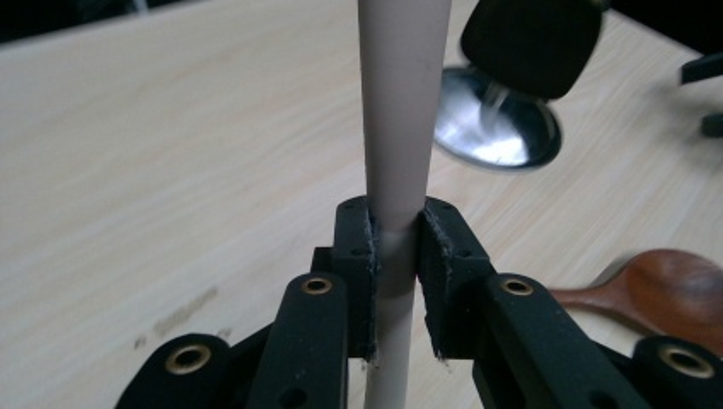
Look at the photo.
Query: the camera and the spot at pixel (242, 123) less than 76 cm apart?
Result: yes
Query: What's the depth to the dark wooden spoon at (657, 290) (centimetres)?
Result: I'd estimate 25.1 cm.
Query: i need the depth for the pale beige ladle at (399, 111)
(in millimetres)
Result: Looks like 66 mm.
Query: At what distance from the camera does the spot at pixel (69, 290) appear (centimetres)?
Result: It's about 21.0 cm away.
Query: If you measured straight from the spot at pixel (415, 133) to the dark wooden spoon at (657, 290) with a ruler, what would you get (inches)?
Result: I get 10.8 in.
